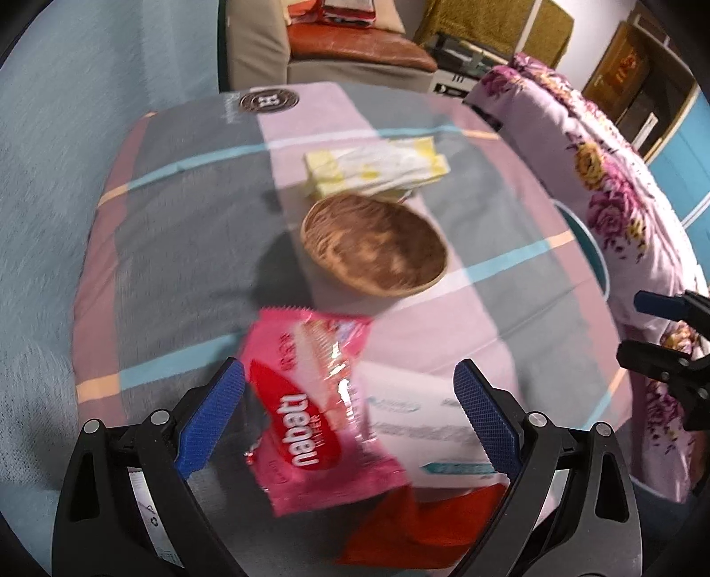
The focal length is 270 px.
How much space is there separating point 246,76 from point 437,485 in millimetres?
1204

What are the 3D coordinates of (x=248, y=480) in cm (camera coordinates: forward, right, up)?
(13.0, -6.1, -11.8)

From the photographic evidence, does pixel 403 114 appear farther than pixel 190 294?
Yes

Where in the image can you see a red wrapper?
(413,527)

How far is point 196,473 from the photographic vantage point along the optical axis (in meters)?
0.124

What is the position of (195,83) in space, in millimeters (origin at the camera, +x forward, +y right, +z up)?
(479, -401, 541)

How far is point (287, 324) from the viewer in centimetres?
13.6

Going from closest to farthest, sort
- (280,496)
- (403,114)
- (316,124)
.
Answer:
(280,496) → (316,124) → (403,114)

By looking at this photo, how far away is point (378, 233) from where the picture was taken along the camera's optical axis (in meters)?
0.222

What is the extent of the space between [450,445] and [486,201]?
0.257 m

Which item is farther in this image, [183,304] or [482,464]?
[183,304]

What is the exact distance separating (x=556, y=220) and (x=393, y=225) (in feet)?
0.911

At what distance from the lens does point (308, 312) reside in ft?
0.462

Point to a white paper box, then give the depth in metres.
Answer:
[425, 421], 0.141 metres

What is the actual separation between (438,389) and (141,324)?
21.1cm

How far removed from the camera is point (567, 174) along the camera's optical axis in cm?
46.7

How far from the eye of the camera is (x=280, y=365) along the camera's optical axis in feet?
0.399

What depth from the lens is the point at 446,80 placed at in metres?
1.127

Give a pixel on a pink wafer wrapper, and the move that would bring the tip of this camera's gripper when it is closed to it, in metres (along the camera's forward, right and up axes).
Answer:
(310,407), offset (-0.016, -0.016, -0.019)

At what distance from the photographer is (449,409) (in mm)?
146

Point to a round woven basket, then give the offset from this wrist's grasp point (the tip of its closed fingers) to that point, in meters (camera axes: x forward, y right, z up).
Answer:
[372,243], offset (0.088, 0.021, 0.071)
